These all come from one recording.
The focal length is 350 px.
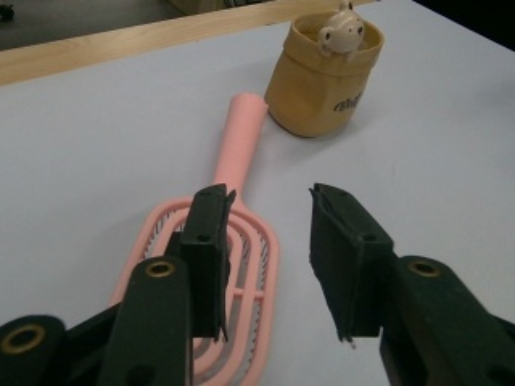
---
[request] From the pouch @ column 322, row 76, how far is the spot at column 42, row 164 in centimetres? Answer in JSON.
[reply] {"value_cm": 21.2}
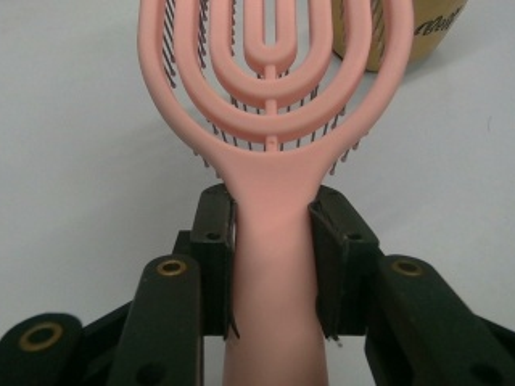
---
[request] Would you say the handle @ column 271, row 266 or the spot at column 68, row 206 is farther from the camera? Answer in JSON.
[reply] {"value": "spot at column 68, row 206"}
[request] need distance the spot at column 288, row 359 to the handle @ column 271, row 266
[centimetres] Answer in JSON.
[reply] {"value_cm": 2.0}
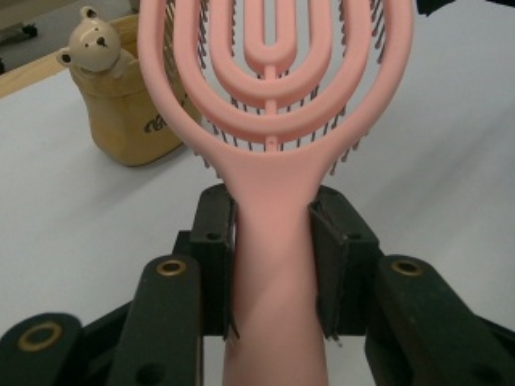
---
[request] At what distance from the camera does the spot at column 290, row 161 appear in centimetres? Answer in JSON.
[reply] {"value_cm": 8.3}
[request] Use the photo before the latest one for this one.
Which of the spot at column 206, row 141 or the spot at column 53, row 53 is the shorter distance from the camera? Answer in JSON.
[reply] {"value": "spot at column 206, row 141"}
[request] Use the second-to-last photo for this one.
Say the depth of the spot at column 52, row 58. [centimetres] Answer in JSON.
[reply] {"value_cm": 21.1}
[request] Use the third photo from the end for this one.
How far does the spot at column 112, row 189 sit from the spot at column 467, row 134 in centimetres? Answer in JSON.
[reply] {"value_cm": 32.9}
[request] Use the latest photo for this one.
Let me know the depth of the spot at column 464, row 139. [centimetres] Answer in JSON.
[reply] {"value_cm": 25.7}
